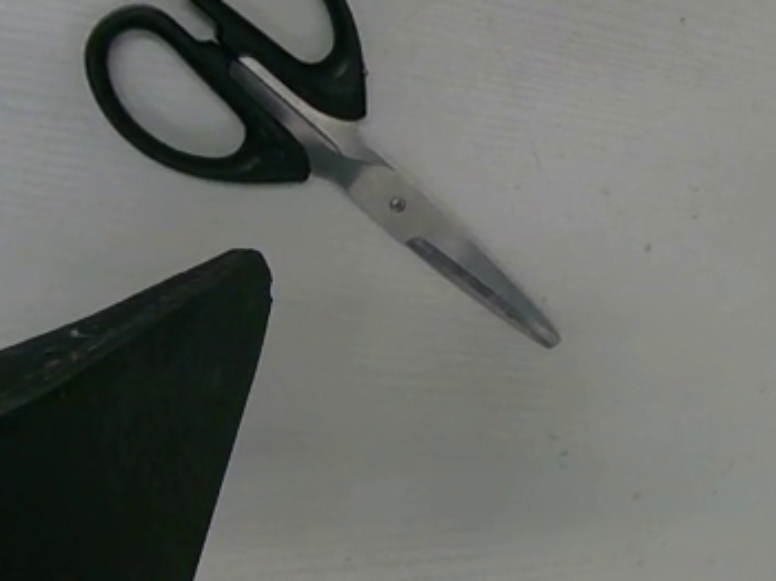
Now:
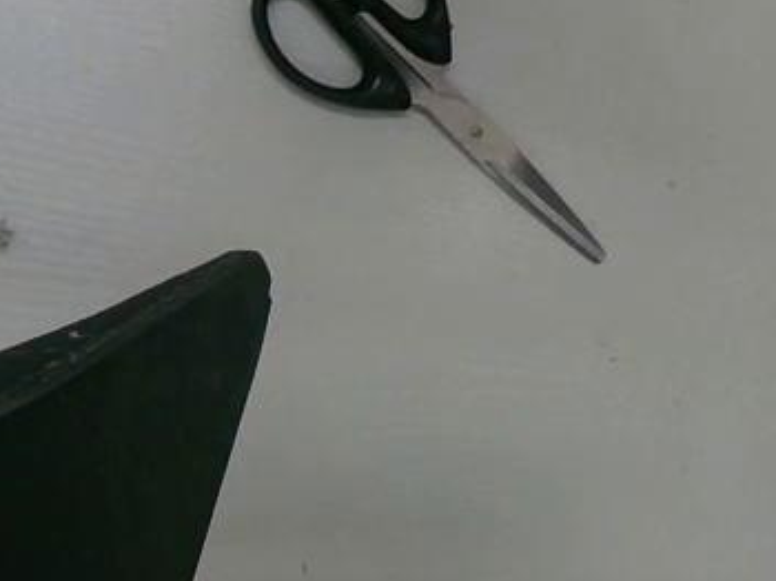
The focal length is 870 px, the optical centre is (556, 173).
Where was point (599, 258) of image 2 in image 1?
[553, 342]
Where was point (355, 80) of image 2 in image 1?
[234, 147]
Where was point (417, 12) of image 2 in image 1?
[320, 53]
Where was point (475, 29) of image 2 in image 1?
[399, 65]
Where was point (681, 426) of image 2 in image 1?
[640, 522]
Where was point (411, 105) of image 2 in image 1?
[310, 174]
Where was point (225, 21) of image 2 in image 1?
[50, 71]
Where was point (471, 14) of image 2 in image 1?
[394, 45]
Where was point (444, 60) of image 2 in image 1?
[356, 115]
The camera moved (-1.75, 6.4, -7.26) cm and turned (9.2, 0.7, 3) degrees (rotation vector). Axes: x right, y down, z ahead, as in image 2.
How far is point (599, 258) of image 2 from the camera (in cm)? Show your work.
In image 1: (553, 342)
Lens distortion: small
Without the rotation = (553, 342) rotated by (-9.2, -0.7, -3) degrees = (555, 493)
Parallax in y = 493 - 258 = 235 px
Pixels from centre = 493 - 173 = 320 px
Depth = (focal length * move down - pixels from centre * move ahead) / parallax = (870 * 6.4 - 320 * (-7.26)) / 235 = (5568 - (-2323.2)) / 235 = 7891.2 / 235 = 33.6 cm
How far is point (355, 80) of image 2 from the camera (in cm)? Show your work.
In image 1: (234, 147)
Lens distortion: small
Without the rotation = (234, 147) rotated by (-9.2, -0.7, -3) degrees = (221, 305)
Parallax in y = 305 - 80 = 225 px
Pixels from centre = 305 - 173 = 132 px
Depth = (focal length * move down - pixels from centre * move ahead) / parallax = (870 * 6.4 - 132 * (-7.26)) / 225 = (5568 - (-958.32)) / 225 = 6526.32 / 225 = 29.0 cm
